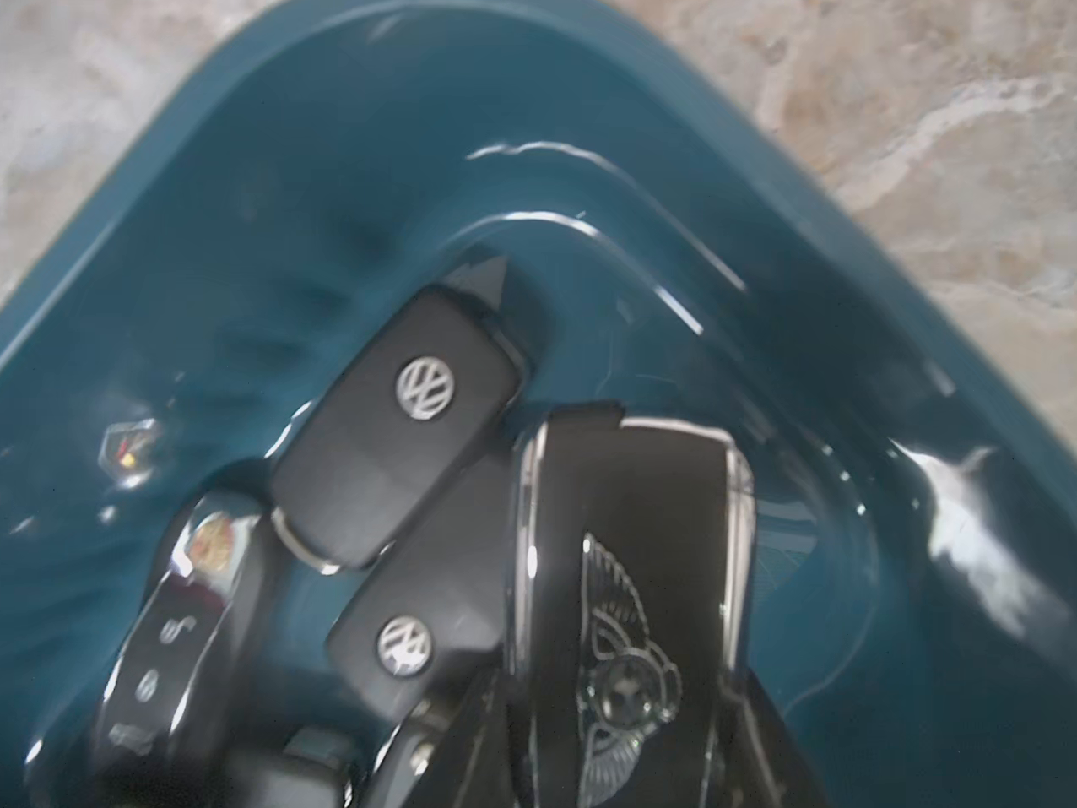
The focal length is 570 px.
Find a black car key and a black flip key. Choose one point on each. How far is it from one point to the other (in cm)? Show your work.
Black car key: pixel (632, 490), depth ≈ 8.6 cm
Black flip key: pixel (424, 391), depth ≈ 12.9 cm
Offset in the image plane ≈ 4.7 cm
Depth offset = 12.9 − 8.6 = 4.3 cm
Total distance = √(offset in the image plane² + depth offset²) = √(4.7² + 4.3²) = 6.4 cm
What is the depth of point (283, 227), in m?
0.11
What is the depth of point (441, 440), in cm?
12.9
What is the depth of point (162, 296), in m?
0.10
